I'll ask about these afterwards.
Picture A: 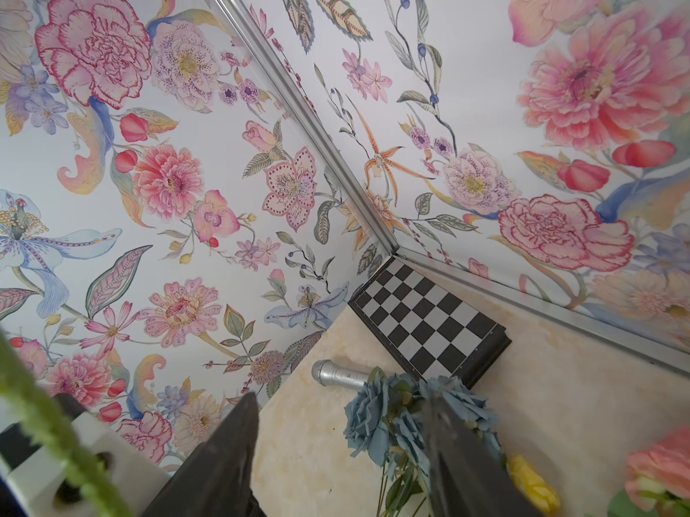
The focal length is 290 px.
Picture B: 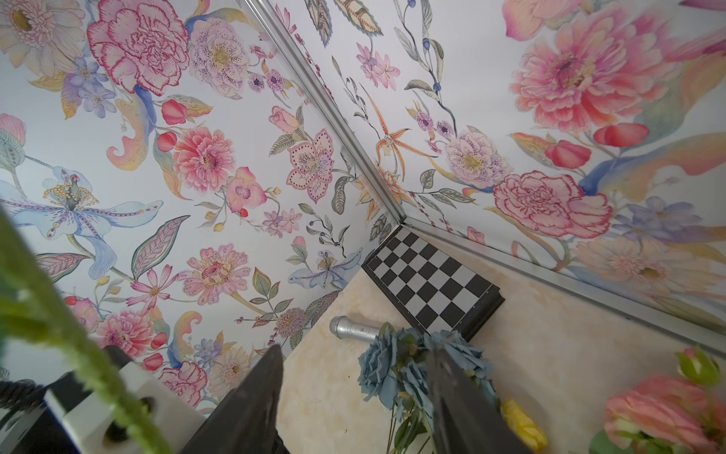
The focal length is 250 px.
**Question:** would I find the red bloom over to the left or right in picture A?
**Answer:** Right

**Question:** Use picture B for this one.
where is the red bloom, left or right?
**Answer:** Right

